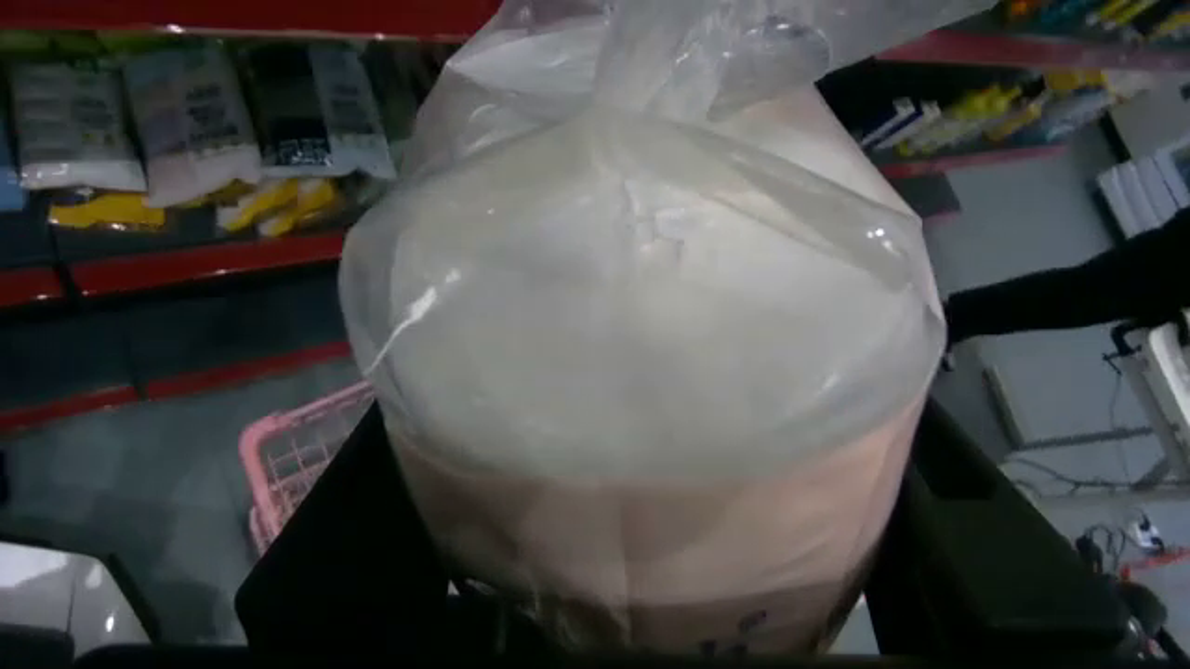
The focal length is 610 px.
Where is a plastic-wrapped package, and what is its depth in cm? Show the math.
Pixel: (67, 103)
Edges: (75, 64), (79, 184)
Size in pixels = sqrt((79 - 75)^2 + (184 - 64)^2) = 120 px
Real size: about 13.0 cm
Distance = focal length * real size / size in pixels = 610 * 13.0 / 120 = 66.1 cm
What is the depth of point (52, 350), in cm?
91.5
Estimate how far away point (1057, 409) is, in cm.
220.1
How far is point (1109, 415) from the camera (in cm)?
234.9
